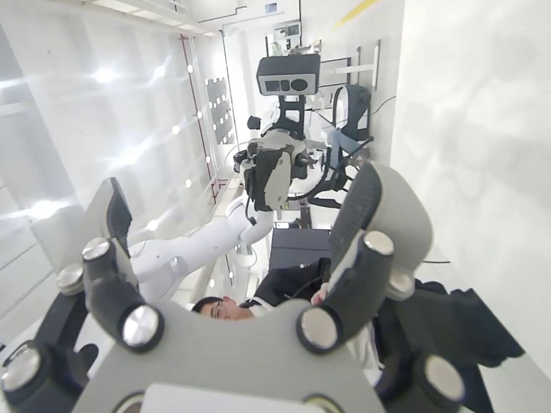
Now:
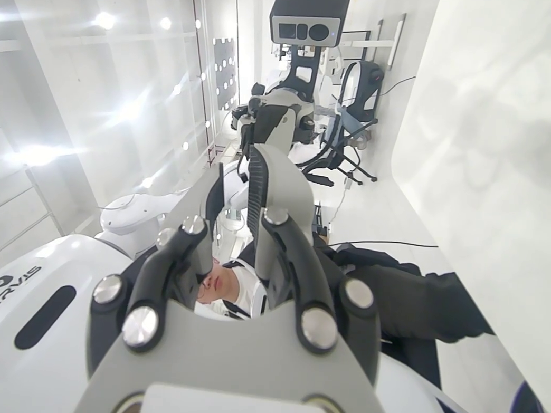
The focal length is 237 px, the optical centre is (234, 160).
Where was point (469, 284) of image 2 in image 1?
[485, 297]
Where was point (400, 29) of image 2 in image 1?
[378, 54]
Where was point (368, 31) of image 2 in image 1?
[348, 58]
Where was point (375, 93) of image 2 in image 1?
[366, 113]
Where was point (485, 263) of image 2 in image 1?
[494, 273]
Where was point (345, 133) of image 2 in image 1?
[344, 153]
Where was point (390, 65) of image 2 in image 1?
[375, 85]
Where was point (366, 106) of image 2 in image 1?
[359, 126]
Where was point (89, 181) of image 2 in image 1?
hidden
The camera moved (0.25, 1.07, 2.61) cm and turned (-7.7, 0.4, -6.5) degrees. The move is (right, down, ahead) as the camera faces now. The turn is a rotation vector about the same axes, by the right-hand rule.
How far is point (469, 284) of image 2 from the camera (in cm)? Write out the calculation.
In image 1: (485, 297)
Lens distortion: small
With the camera's turn undone = (485, 297) rotated by (7.7, -0.4, 6.5) degrees = (450, 281)
Shift in x = 450 - 469 = -19 px
Pixels from centre = 450 - 234 = 216 px
Depth = (focal length * move right - pixels from centre * move ahead) / shift = (237 * 0.25 - 216 * 2.61) / (-19) = (59.25 - 563.76) / (-19) = -504.51 / (-19) = 26.6 cm
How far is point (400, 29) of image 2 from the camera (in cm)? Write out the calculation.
In image 1: (378, 54)
Lens distortion: small
With the camera's turn undone = (378, 54) rotated by (7.7, -0.4, 6.5) degrees = (399, 32)
Shift in y = 32 - 29 = 3 px, too small to triangulate
Depth by eye ≈ 225.5 cm
